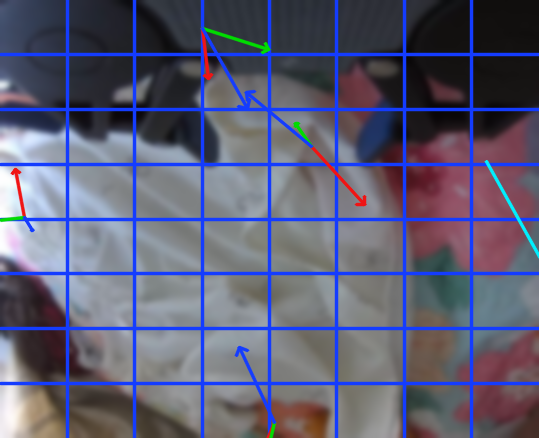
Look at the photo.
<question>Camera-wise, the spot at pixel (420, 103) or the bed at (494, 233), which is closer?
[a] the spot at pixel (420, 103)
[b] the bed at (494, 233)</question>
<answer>[a] the spot at pixel (420, 103)</answer>
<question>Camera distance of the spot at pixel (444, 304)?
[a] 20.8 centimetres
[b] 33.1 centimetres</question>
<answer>[a] 20.8 centimetres</answer>
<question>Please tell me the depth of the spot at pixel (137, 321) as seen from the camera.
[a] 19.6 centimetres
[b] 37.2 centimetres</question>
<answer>[b] 37.2 centimetres</answer>
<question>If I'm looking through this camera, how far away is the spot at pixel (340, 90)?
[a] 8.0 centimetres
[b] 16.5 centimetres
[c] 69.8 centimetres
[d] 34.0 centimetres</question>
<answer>[b] 16.5 centimetres</answer>
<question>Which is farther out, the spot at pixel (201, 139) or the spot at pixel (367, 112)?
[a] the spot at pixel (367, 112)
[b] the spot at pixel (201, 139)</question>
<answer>[a] the spot at pixel (367, 112)</answer>
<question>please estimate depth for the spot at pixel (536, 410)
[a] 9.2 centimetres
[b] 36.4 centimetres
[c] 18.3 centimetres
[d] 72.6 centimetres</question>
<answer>[c] 18.3 centimetres</answer>
